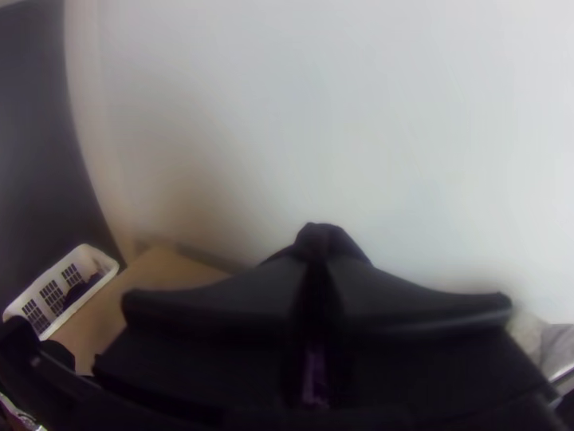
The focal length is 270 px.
Which of these is closer to the viewer: the surface at column 114, row 104 or the surface at column 459, row 118?
(A) the surface at column 114, row 104
(B) the surface at column 459, row 118

B

So which is further, the surface at column 171, row 145 or the surface at column 474, row 39?
(A) the surface at column 474, row 39
(B) the surface at column 171, row 145

B

i need the depth for the surface at column 195, row 179
(A) 79.0 centimetres
(B) 157.0 centimetres
(C) 312.0 centimetres

A

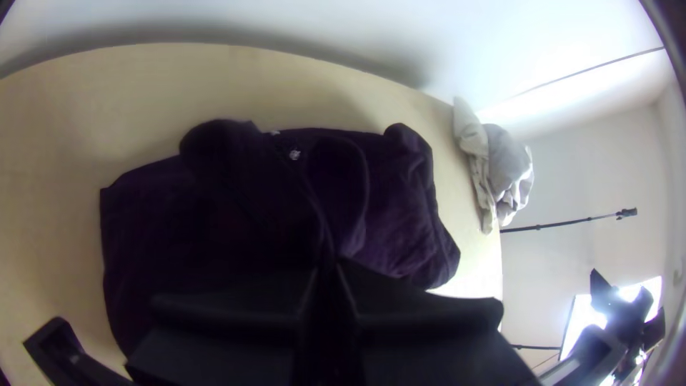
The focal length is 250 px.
Which of these is closer to the viewer: the surface at column 477, row 238 or the surface at column 517, row 302?
(A) the surface at column 477, row 238
(B) the surface at column 517, row 302

A

So which is further, the surface at column 334, row 84 or the surface at column 136, row 75?
(A) the surface at column 136, row 75
(B) the surface at column 334, row 84

B

i need the depth for the surface at column 289, row 43
(A) 21.3 centimetres
(B) 40.8 centimetres
(C) 78.4 centimetres
(D) 150.4 centimetres

B

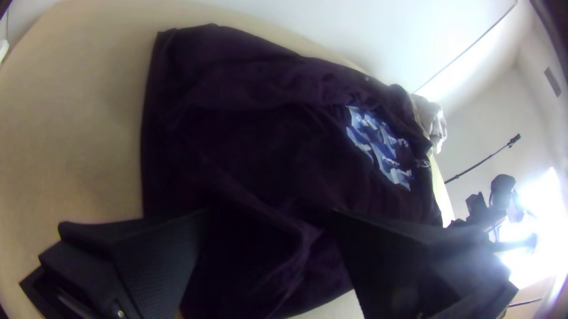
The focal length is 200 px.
Which of these is closer to the viewer: the surface at column 339, row 159 or the surface at column 209, row 296?
(A) the surface at column 209, row 296
(B) the surface at column 339, row 159

A

So which is further, the surface at column 378, row 133 or the surface at column 119, row 42?
(A) the surface at column 378, row 133
(B) the surface at column 119, row 42

A

i need the depth for the surface at column 316, row 94
(A) 42.3 centimetres
(B) 26.5 centimetres

B

